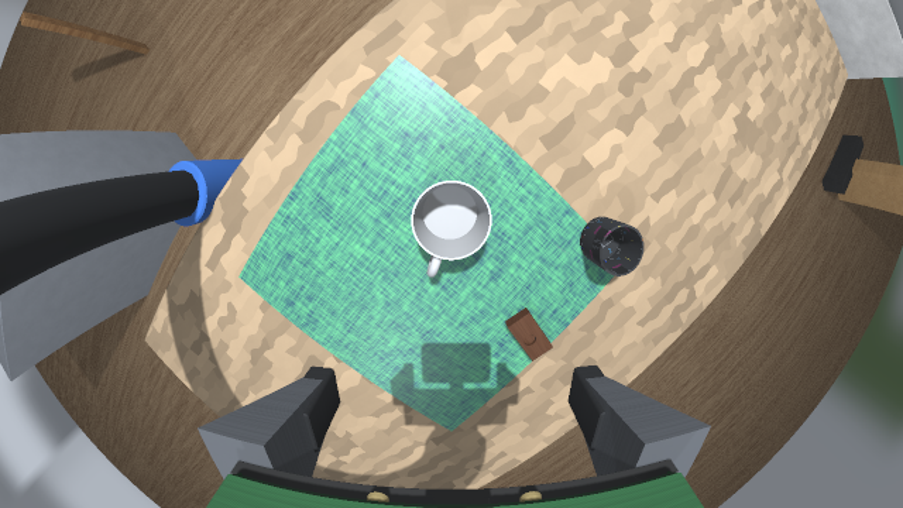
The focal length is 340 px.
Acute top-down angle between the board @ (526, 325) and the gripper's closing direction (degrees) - 55 deg
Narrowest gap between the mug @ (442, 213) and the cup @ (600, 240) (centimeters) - 13cm
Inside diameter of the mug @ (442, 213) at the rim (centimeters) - 8cm
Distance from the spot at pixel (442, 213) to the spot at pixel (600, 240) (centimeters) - 18cm
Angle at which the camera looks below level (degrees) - 75 deg
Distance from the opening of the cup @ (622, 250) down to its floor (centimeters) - 6cm
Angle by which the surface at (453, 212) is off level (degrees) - 0 deg
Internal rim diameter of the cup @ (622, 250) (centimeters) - 6cm
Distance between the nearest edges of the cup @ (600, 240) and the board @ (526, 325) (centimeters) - 10cm
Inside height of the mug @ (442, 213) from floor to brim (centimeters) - 6cm
